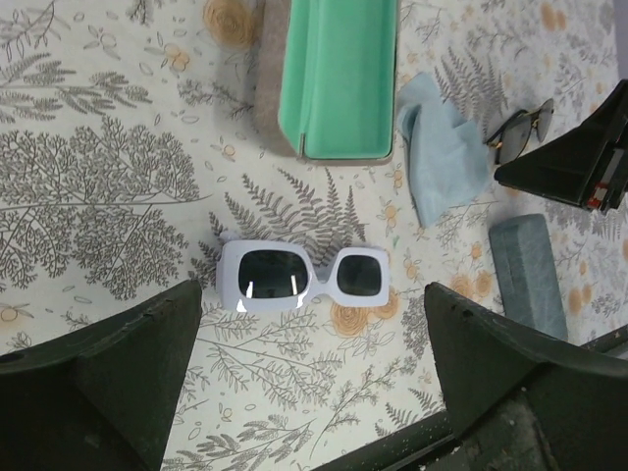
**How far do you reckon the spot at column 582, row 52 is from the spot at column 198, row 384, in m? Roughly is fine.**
0.72 meters

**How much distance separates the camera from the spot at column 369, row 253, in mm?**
304 millimeters

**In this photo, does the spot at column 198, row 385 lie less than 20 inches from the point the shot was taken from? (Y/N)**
Y

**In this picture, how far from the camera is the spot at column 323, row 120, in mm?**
286 millimeters

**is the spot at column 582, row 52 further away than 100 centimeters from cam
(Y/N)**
N

